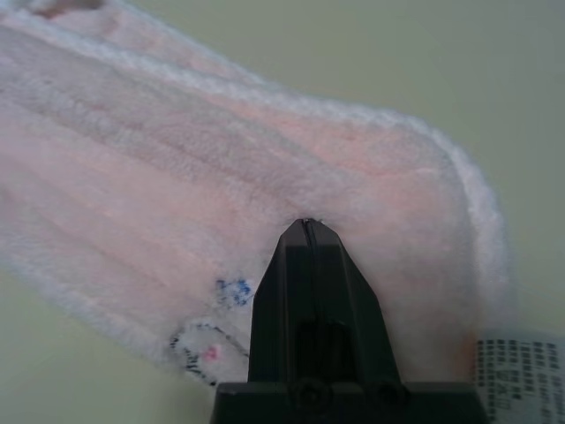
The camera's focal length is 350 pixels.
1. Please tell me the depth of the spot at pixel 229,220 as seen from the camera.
approximately 7.3 in
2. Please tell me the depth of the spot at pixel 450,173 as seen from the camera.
approximately 7.1 in
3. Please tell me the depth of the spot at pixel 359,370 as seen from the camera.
approximately 3.8 in
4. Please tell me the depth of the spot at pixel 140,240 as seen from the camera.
approximately 7.4 in
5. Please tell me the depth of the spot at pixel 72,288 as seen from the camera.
approximately 7.2 in
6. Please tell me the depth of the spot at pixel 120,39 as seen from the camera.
approximately 8.0 in
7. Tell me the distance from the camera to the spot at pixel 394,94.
approximately 6.2 in
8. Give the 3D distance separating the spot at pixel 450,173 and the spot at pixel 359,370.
approximately 4.9 in
